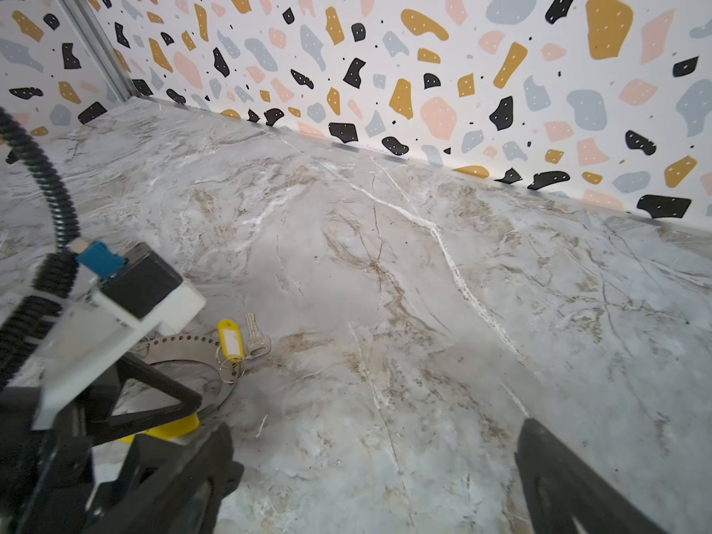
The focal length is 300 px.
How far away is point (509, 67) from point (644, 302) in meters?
0.31

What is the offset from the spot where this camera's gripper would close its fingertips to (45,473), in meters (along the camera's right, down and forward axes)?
(-0.142, 0.036, 0.047)

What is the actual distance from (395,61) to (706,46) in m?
0.34

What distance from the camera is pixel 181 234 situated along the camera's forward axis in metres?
0.42

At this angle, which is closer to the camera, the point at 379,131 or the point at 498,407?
the point at 498,407

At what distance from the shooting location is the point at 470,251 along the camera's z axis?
37.1cm

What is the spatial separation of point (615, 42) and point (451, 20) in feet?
0.61

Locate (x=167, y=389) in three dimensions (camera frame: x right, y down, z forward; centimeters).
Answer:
(-15.1, 9.2, 25.3)

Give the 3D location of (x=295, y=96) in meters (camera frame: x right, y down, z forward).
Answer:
(-0.106, -0.287, 0.543)

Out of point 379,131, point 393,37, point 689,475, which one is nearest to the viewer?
point 689,475

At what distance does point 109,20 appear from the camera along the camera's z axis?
1.975 ft

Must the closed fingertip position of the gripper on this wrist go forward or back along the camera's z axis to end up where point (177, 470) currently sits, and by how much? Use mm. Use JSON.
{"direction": "back", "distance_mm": 19}

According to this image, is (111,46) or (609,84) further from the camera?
(111,46)

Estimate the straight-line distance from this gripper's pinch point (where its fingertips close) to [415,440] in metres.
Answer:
0.19

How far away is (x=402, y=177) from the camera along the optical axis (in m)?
0.46

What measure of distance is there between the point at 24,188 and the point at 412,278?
0.62 m

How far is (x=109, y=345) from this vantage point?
167 mm

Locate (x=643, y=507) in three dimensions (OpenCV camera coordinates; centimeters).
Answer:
(21.9, 17.1, 21.5)

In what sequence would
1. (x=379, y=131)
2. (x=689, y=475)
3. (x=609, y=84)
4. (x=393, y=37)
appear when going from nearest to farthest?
(x=689, y=475) < (x=609, y=84) < (x=393, y=37) < (x=379, y=131)

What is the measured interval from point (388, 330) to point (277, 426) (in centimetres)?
13.3

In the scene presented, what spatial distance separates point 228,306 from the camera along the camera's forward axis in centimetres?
34.6

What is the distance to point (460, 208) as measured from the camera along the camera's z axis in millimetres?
419

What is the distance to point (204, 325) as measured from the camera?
334mm

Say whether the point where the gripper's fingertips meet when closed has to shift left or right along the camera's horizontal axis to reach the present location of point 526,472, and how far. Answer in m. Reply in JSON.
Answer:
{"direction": "right", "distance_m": 0.046}

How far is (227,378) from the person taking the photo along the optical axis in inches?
11.72

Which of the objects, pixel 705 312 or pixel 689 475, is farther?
pixel 705 312

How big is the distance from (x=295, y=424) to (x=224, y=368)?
9.1cm
